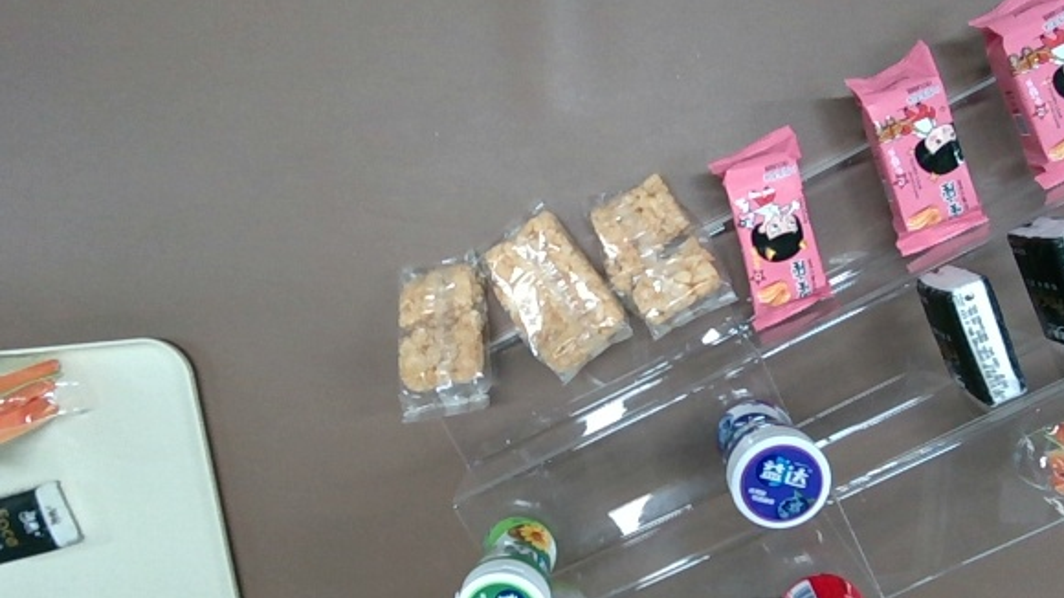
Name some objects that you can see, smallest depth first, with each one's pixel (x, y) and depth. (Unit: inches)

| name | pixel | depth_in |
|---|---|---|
| pink snack package | [931, 191] | 17.8 |
| pink snack package | [786, 272] | 18.4 |

